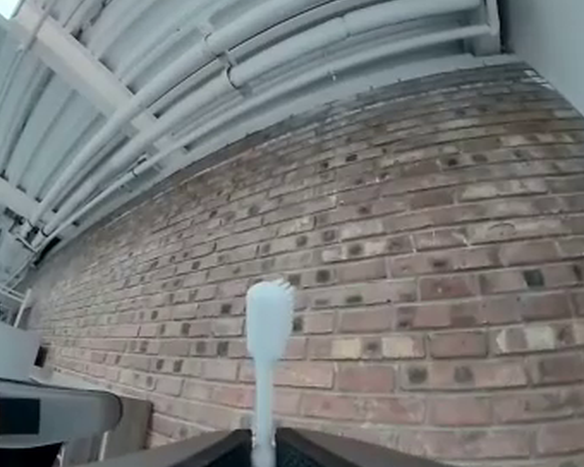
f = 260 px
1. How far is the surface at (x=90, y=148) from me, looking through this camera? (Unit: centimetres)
Around 123.1 cm.
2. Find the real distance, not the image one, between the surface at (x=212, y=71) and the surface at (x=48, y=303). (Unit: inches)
approx 78.0 in
